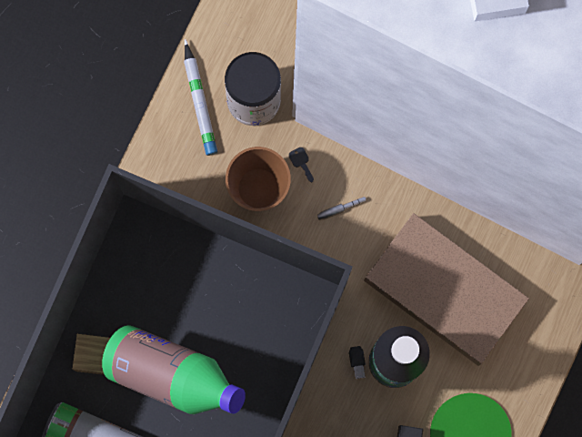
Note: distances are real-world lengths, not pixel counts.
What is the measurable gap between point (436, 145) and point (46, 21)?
125.8cm

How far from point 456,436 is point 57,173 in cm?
108.6

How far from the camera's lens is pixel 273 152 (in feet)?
7.212

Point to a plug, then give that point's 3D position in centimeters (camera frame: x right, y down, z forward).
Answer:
(339, 208), at (5.9, -1.2, 225.4)

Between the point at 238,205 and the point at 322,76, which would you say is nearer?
the point at 322,76

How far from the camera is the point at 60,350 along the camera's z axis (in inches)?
87.95

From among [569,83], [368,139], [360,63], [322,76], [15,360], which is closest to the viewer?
[569,83]

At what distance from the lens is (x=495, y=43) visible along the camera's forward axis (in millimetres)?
1689

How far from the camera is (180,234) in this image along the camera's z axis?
7.401ft

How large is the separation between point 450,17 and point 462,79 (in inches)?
2.30

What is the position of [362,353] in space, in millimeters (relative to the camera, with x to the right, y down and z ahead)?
(86, 163, 2228)

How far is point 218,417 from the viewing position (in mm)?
2224

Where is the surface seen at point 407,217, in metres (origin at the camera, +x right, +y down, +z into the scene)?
(0.143, -0.002, 2.264)

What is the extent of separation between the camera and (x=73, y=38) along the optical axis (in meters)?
3.106

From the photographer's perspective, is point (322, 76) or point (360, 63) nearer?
point (360, 63)

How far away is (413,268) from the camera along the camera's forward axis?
221.8 cm

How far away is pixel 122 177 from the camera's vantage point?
2.110 meters

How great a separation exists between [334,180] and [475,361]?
0.280m

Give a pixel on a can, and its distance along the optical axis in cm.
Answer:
(253,88), 216.1 cm
